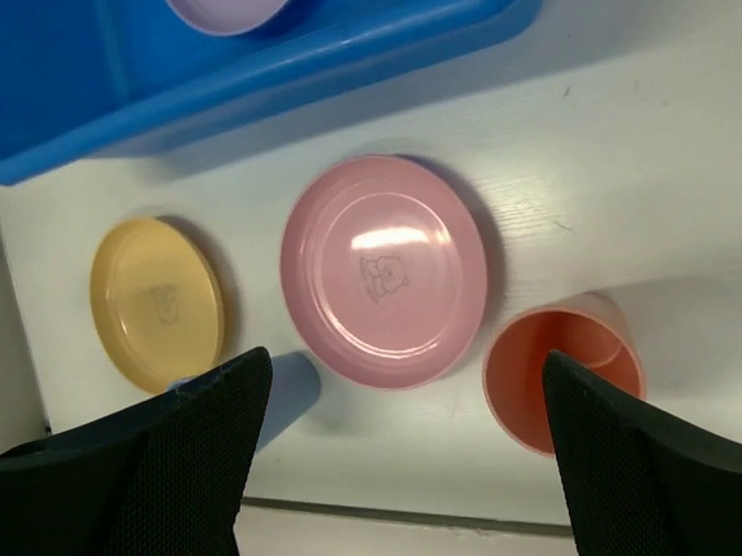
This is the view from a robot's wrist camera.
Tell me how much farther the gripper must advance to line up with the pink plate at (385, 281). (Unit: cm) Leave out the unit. 21.4
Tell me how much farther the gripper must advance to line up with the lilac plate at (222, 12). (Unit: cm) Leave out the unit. 40.6
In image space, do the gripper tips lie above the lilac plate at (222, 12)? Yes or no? No
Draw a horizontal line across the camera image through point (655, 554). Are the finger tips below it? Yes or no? No
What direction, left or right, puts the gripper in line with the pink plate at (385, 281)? left
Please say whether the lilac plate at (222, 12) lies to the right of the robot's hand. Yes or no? No
